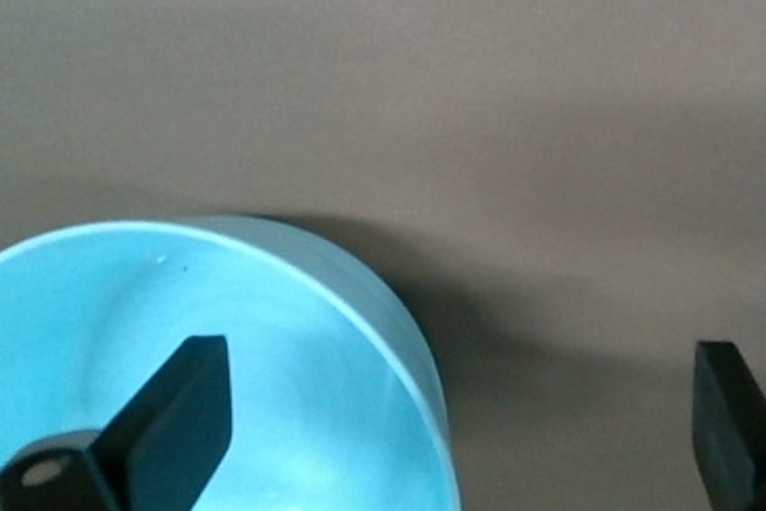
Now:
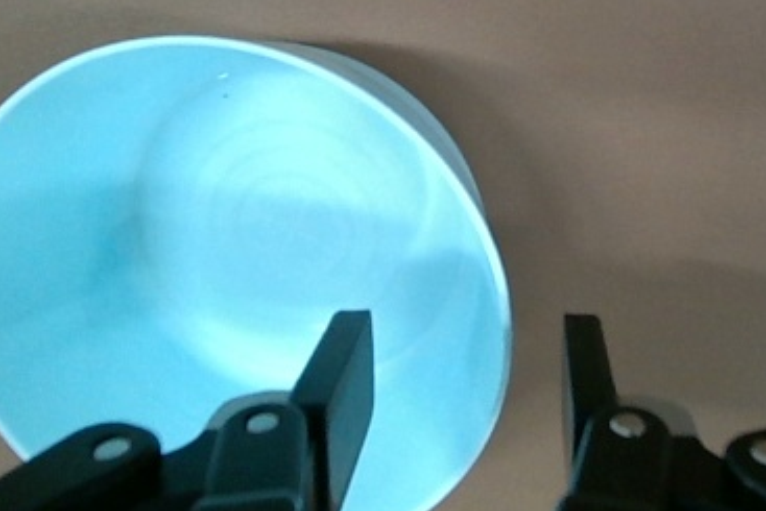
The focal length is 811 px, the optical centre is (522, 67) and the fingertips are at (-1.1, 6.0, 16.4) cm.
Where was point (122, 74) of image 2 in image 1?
[66, 260]
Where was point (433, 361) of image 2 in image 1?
out of view
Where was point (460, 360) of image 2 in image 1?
out of view
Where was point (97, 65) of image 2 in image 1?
[39, 253]
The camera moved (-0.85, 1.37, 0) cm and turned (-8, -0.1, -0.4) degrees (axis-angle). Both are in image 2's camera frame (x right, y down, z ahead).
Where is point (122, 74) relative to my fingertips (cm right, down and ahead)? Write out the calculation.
Match in image 1: (66, 260)
Lens distortion: small
Corrected for the turn = (66, 260) rotated by (8, 0.1, 0.4) degrees = (77, 140)
Shift in y = 140 - 74 = 66 px
Pixels from centre = 140 - 67 = 73 px
Depth = (focal length * move down - pixels from centre * move ahead) / shift = (811 * 1.37 - 73 * 0) / 66 = (1111.07 - 0) / 66 = 1111.07 / 66 = 16.8 cm
Right of the camera = (x - centre x) * depth / focal length = (122 - 522) * 16.8 / 811 = -8.3 cm
Down from the camera = (y - centre y) * depth / focal length = (74 - 67) * 16.8 / 811 = 0.1 cm
From the fingertips = (right, down, depth) - fingertips = (-8.3, 0.1, 16.8) - (-1.1, 6.0, 16.4) = (-7.2, -5.9, 0.4) cm
Would the fingertips close on that exact spot? no
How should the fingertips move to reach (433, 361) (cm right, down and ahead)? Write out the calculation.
Match in image 1: out of view, so can't triangulate
Depth ~ 19.3 cm
Right of the camera = (x - centre x) * depth / focal length = (433 - 522) * 19.3 / 811 = -2.1 cm
Down from the camera = (y - centre y) * depth / focal length = (361 - 67) * 19.3 / 811 = 7.0 cm
From the fingertips = (right, down, depth) - fingertips = (-2.1, 7.0, 19.3) - (-1.1, 6.0, 16.4) = (-1.0, 1.0, 2.9) cm
Would the fingertips close on that exact spot? no
